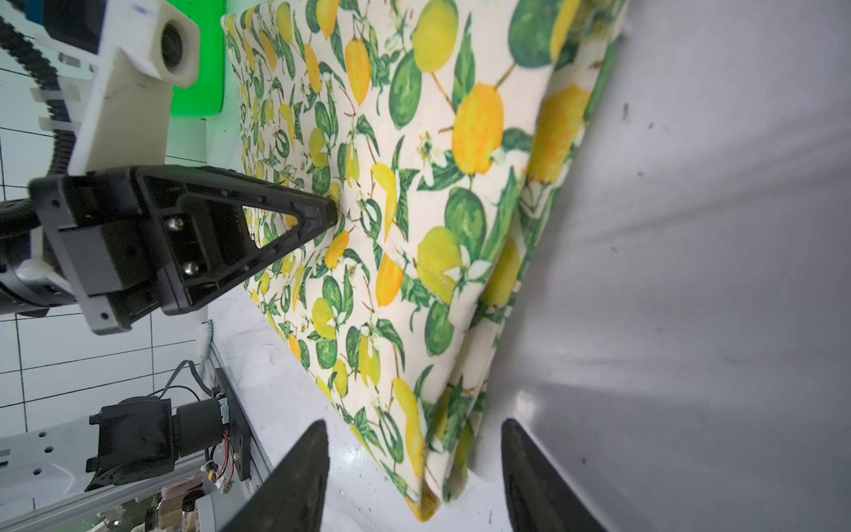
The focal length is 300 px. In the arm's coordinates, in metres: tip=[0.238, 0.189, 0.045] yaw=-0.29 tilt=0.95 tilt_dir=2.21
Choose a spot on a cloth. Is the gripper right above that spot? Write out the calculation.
Cloth: pixel (418, 109)
Spot straight below the gripper: (453, 412)
Offset right in the picture ~ -0.006 m
Offset up in the picture ~ 0.105 m
Picture right, in the arm's axes = (cos(yaw), sin(yaw)) = (cos(-0.29), sin(-0.29)) = (0.958, -0.286)
Picture up, in the arm's axes = (-sin(yaw), cos(yaw)) = (0.286, 0.958)
Move = offset right * picture right + offset up * picture up = -0.006 * (0.958, -0.286) + 0.105 * (0.286, 0.958) = (0.024, 0.102) m
Target = tip + move = (0.238, 0.189) + (0.024, 0.102) = (0.262, 0.291) m
Length of the move = sqrt(0.024**2 + 0.102**2) = 0.105 m
Lined up (within 0.02 m)? 0.105 >= 0.02, so no
